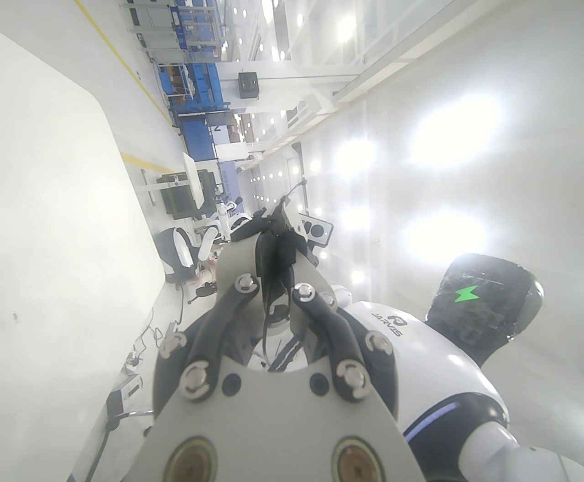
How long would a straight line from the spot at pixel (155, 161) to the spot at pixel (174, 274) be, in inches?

About 78.4 inches.

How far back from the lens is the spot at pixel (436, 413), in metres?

Around 0.308 metres.

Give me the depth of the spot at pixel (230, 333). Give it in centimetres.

It's roughly 8.2 centimetres from the lens.

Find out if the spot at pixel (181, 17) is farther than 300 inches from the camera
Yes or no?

No.

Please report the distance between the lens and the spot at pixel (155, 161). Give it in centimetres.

Roughly 333.1 centimetres.

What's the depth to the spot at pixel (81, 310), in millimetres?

347 millimetres from the camera.

